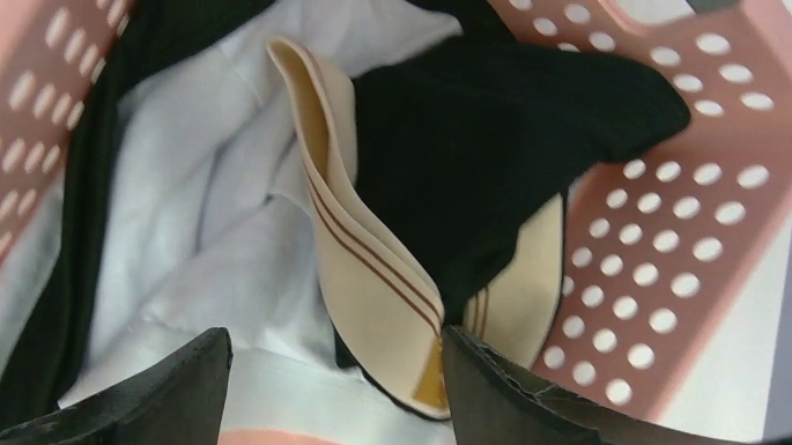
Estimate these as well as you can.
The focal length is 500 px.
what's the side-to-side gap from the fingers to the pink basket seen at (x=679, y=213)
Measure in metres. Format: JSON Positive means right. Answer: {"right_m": 0.13}
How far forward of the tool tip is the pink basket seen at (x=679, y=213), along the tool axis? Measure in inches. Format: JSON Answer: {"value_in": 2}
